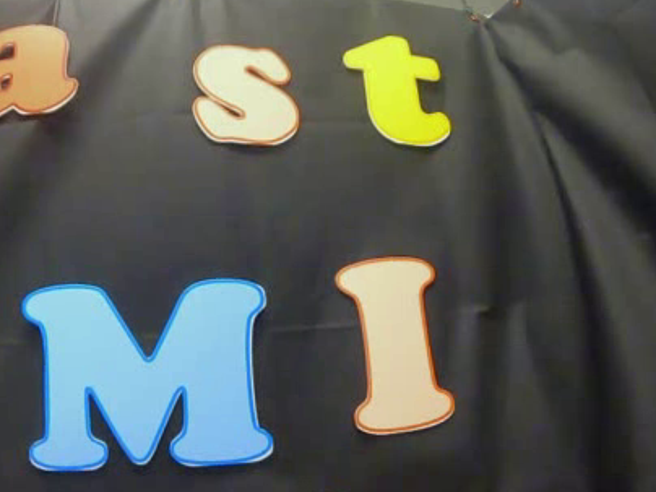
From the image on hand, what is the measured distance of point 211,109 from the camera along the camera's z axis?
82.6 cm

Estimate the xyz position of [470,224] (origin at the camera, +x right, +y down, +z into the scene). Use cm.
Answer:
(25.0, -4.4, 88.1)

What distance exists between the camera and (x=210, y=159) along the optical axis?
0.79 metres

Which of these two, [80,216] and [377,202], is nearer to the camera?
[80,216]

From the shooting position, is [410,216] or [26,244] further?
[410,216]

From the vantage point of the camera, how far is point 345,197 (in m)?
0.84

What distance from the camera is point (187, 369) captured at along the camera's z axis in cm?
67.6

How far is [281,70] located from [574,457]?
917 millimetres

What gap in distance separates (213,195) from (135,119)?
19.7 cm

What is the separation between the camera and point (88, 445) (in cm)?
59.9

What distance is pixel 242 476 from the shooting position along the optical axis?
0.65 m

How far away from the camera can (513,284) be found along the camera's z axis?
2.802 feet

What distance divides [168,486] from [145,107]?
0.67 metres

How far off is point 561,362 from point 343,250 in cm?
43.0

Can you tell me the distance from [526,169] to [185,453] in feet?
2.61

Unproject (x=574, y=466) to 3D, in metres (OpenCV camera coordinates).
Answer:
(0.456, 0.396, 0.748)

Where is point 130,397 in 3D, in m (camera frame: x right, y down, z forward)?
(-0.261, 0.234, 0.639)

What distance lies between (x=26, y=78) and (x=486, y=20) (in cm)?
99.7

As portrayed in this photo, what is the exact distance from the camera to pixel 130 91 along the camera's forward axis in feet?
2.60

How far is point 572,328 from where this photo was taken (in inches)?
31.93
